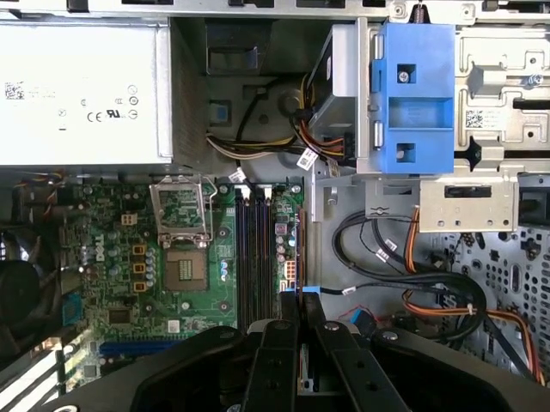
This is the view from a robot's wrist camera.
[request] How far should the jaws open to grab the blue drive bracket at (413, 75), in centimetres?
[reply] Best guess: 4.5 cm.
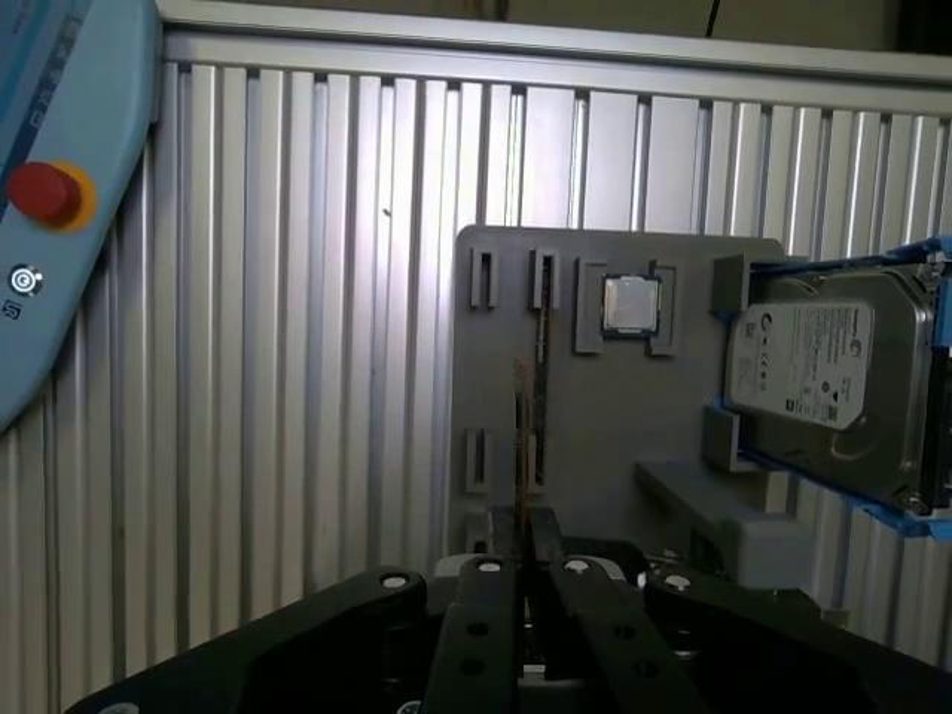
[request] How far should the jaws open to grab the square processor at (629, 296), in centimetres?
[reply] Best guess: 3.4 cm.
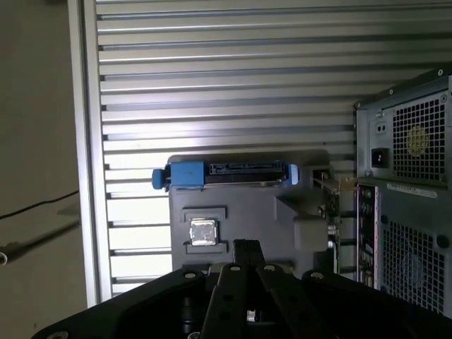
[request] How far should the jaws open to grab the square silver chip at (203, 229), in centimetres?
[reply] Best guess: 3.5 cm.
